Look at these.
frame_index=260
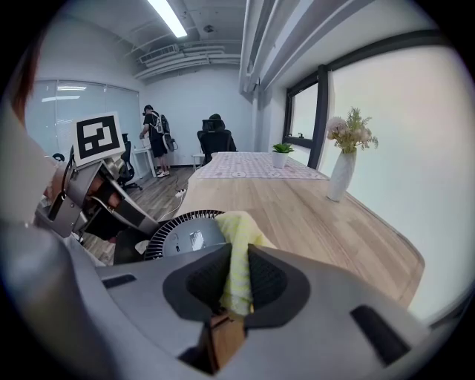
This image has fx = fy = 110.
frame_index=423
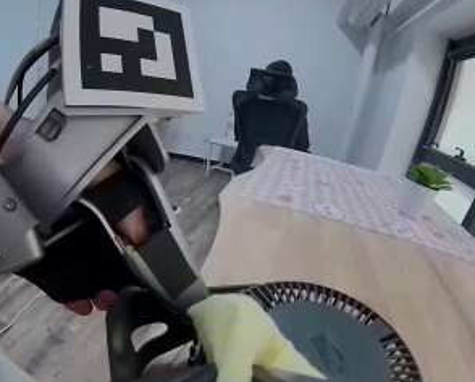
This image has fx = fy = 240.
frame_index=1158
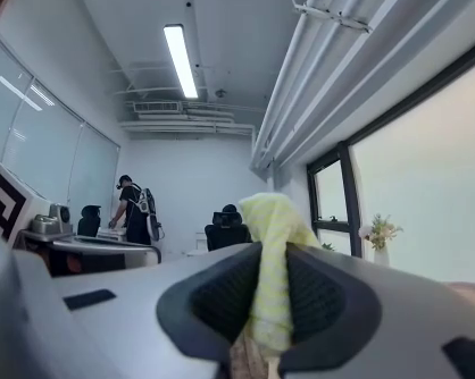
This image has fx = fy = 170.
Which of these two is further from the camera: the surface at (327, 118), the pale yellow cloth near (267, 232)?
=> the surface at (327, 118)
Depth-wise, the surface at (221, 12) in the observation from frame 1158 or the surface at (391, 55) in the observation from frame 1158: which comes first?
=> The surface at (391, 55) in the observation from frame 1158.
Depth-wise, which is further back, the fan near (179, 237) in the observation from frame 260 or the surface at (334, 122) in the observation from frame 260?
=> The surface at (334, 122) in the observation from frame 260.
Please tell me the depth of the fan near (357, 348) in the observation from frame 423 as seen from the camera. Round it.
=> That's 12 cm.
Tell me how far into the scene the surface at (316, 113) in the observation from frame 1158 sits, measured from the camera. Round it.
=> About 146 cm from the camera.
